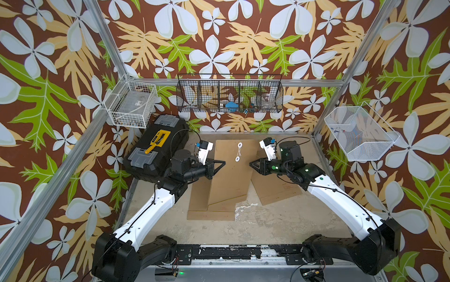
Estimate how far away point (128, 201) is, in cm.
96.8
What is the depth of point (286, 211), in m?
0.888
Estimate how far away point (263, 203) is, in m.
0.918
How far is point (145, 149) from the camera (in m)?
0.891
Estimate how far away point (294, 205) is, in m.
0.916
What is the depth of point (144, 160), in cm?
85.9
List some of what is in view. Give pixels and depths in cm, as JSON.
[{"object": "black yellow toolbox", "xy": [145, 161], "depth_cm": 85.7}]
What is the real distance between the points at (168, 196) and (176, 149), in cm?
49.0
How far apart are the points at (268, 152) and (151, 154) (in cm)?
58.0
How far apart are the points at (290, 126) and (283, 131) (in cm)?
6.0
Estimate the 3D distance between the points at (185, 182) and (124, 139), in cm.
56.8
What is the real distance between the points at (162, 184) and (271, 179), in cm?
65.9
